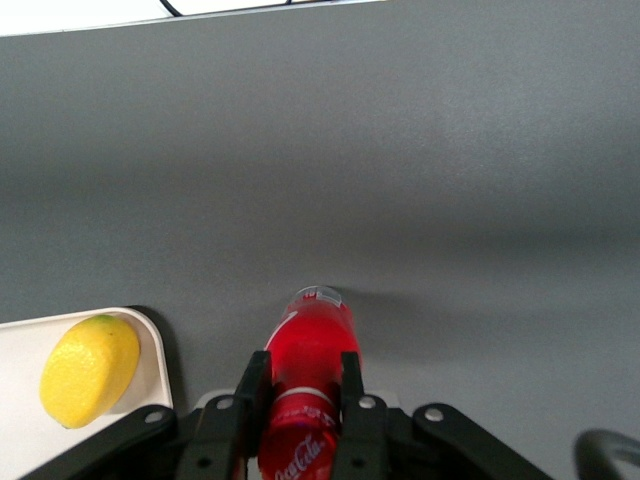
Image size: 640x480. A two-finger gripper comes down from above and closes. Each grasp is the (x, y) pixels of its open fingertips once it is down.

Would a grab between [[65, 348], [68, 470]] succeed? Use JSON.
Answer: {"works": false, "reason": "finger_hits_object"}

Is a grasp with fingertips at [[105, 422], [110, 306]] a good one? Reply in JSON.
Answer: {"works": true}

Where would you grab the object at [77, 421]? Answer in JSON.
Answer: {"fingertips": [[82, 305], [138, 409]]}

